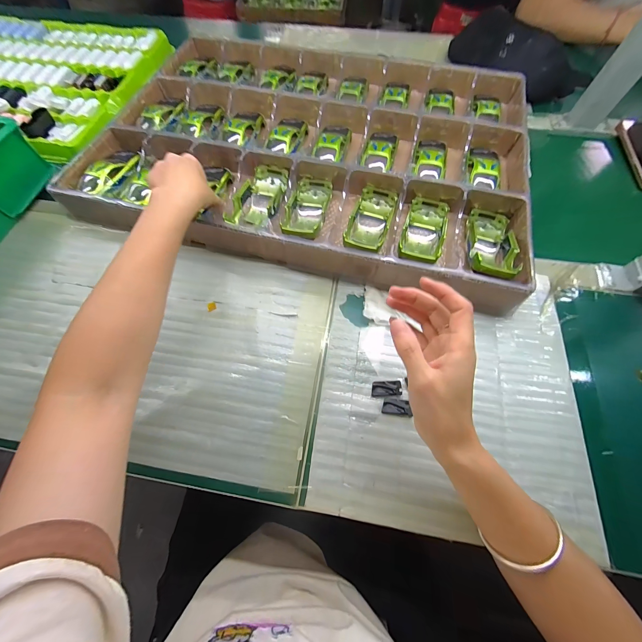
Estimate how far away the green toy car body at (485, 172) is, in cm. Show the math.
Edges: (483, 149), (483, 188)
Physical size ≈ 5.9 cm
Apparent size = 188 − 149 = 39 px
Focal length ≈ 280 px
Distance from the camera = focal length × physical size ÷ apparent size = 280 × 5.9 ÷ 39 = 42.4 cm
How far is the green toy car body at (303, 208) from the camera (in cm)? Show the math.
Edges: (314, 178), (296, 236)
Physical size ≈ 8.5 cm
Apparent size = √((314 − 296)² + (236 − 178)²) = 61 px
Distance from the camera = focal length × physical size ÷ apparent size = 280 × 8.5 ÷ 61 = 39.0 cm
